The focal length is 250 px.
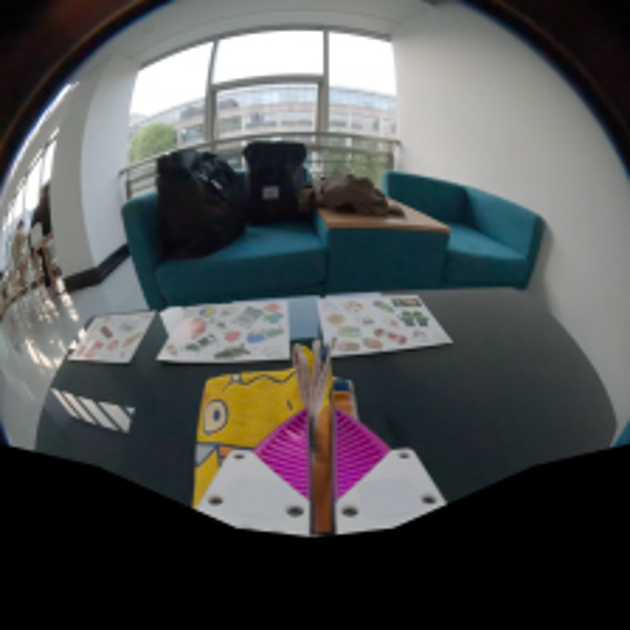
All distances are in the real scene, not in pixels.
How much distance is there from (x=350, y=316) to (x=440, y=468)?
28.1 cm

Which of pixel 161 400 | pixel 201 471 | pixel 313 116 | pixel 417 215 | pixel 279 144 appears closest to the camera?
pixel 201 471

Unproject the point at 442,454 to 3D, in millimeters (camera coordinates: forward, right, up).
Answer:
(209, 139, -153)

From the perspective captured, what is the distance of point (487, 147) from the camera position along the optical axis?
3.212ft

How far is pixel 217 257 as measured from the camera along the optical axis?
73.5 cm

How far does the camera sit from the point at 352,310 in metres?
0.431

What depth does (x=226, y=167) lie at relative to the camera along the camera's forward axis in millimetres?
882

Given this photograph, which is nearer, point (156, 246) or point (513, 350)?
point (513, 350)

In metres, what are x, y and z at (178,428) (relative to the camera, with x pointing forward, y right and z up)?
(0.234, -0.162, -0.135)

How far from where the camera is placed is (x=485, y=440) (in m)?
0.212

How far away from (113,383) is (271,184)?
999 millimetres

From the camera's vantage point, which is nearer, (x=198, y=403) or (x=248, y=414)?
(x=248, y=414)

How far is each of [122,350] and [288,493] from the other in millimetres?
428

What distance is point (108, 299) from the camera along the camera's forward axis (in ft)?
4.746

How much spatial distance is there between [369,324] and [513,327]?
32.2cm

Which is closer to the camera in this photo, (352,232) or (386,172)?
(352,232)

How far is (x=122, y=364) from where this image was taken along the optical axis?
30.9 centimetres

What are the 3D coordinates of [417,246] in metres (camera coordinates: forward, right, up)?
(0.767, 0.348, 0.232)

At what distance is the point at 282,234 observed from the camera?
89.3 cm

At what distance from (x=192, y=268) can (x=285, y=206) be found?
52.5cm

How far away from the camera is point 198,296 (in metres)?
0.764

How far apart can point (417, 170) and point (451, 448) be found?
2.447m

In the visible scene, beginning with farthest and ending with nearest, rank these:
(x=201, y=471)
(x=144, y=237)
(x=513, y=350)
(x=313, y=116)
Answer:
(x=313, y=116) → (x=144, y=237) → (x=513, y=350) → (x=201, y=471)
